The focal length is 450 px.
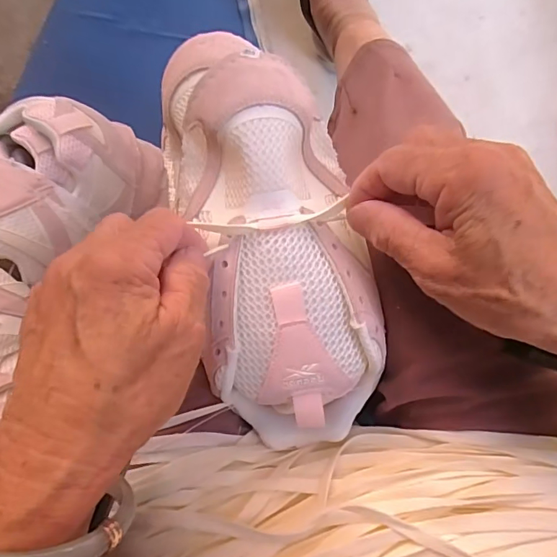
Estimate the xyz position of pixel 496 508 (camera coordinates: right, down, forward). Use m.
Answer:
(0.111, 0.117, 0.230)

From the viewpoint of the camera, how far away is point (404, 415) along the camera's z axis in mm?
287

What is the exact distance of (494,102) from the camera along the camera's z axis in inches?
24.98

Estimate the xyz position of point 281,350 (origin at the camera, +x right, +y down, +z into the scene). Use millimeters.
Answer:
(1, 37, 234)

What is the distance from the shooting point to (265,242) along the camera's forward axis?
0.231m

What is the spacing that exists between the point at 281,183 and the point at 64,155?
22.5 cm

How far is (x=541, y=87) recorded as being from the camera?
2.026ft

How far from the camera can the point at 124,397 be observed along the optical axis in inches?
6.33

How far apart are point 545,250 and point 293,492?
0.614ft

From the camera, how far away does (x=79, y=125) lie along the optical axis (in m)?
0.382

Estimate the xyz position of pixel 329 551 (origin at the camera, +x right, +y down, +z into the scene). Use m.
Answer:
(0.027, 0.147, 0.243)

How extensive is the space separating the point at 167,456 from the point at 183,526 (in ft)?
0.127

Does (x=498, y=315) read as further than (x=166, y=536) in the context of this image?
No

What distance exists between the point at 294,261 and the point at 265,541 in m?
0.151

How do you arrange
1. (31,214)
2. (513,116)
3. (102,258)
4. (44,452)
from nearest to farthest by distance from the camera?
(44,452) → (102,258) → (31,214) → (513,116)

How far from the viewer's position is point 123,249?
0.580 ft

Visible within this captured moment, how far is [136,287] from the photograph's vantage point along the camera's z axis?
17.6 cm

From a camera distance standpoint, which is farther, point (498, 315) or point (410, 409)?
point (410, 409)

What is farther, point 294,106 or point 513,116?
point 513,116

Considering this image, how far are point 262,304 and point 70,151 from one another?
0.236 m

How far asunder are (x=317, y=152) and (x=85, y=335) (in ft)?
0.552

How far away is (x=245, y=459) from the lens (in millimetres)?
274

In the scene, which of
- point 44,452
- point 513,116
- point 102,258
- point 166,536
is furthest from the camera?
point 513,116
